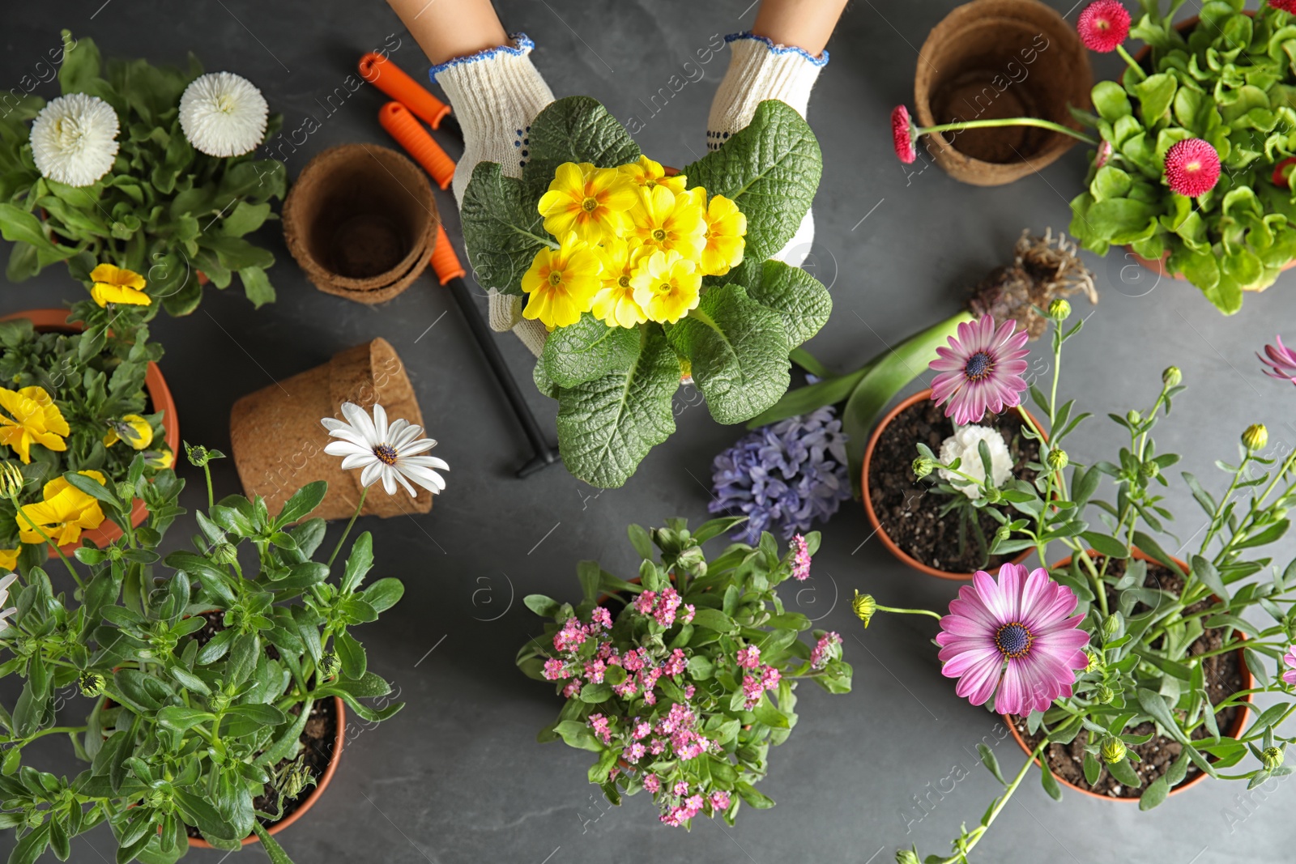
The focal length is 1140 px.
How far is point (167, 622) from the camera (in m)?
0.462
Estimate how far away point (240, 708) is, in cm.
45.9
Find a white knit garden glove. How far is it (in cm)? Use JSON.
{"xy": [496, 138], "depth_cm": 57.6}
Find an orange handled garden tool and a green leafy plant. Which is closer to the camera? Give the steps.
Orange handled garden tool: at (492, 352), depth ~ 68.7 cm
Green leafy plant: at (658, 346), depth ~ 52.6 cm
Comparison: 52.6 < 68.7
Closer: green leafy plant
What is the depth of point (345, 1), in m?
0.711
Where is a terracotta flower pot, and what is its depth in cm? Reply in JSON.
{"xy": [1228, 734], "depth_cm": 61.0}
